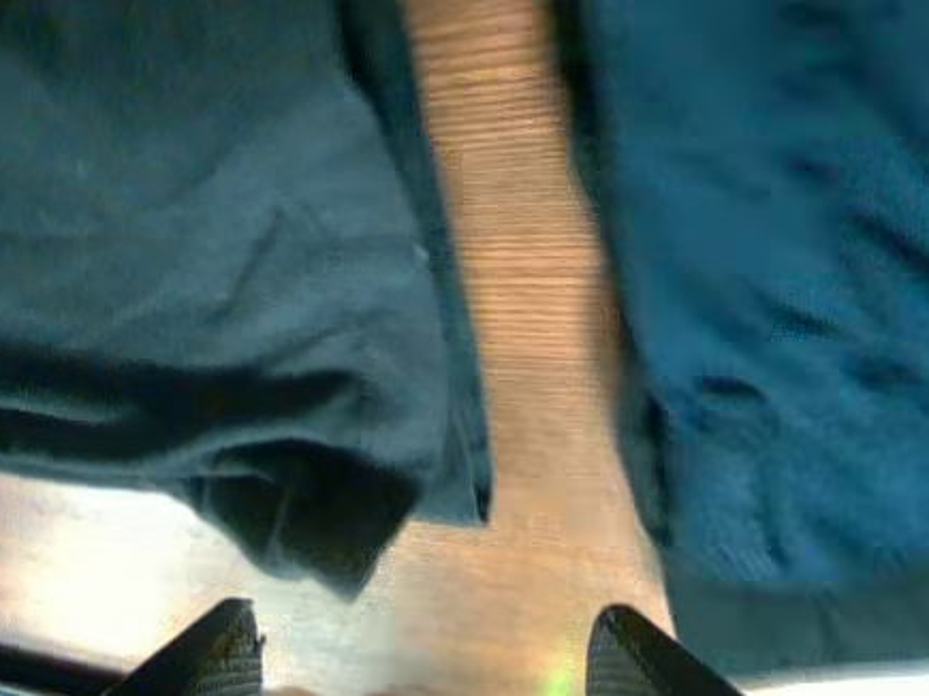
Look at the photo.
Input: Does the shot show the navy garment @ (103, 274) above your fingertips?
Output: Yes.
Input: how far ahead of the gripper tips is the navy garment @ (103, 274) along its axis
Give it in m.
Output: ~0.127 m.
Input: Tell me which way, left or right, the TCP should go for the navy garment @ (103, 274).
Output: Left.
